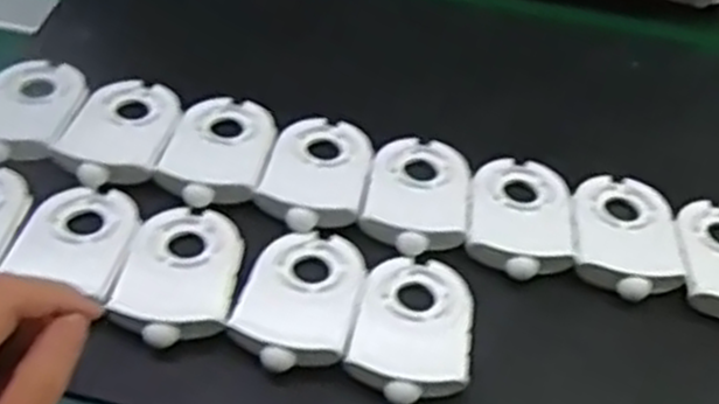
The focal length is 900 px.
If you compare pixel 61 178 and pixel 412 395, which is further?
pixel 61 178

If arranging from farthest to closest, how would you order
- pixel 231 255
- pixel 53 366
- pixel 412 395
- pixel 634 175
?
pixel 634 175, pixel 231 255, pixel 412 395, pixel 53 366

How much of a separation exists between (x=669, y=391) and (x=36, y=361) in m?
0.295

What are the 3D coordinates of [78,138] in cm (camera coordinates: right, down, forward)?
(-15.9, -3.6, 51.2)

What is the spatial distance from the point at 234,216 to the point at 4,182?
13.0 cm

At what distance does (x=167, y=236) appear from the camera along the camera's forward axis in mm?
482

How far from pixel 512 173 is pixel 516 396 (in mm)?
148

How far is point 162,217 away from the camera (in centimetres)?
48.9

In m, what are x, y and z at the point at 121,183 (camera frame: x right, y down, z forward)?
(-0.132, -0.010, 0.502)

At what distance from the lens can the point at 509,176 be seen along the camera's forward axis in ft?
1.736

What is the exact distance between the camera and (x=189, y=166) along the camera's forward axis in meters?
0.511

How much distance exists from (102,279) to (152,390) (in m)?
0.065

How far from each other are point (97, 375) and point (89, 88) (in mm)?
205

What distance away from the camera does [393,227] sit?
1.605 feet

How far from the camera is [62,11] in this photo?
2.004 ft

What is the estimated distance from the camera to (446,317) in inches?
18.05

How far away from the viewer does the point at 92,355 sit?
0.421m

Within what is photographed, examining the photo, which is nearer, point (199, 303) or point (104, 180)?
point (199, 303)

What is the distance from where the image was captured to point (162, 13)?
2.043ft

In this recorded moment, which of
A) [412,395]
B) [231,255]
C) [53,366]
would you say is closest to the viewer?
[53,366]

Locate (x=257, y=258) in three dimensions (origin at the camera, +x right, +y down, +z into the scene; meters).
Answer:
(-0.054, 0.030, 0.476)

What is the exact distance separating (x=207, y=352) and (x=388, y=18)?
313 mm

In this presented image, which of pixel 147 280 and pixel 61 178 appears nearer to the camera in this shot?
pixel 147 280
